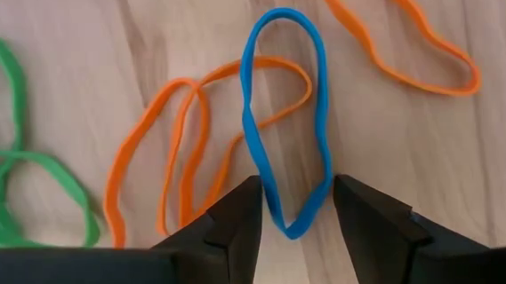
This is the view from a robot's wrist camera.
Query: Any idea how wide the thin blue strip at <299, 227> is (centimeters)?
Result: 3.0cm
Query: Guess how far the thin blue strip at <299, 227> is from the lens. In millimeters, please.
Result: 108mm
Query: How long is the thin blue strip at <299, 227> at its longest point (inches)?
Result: 3.3in
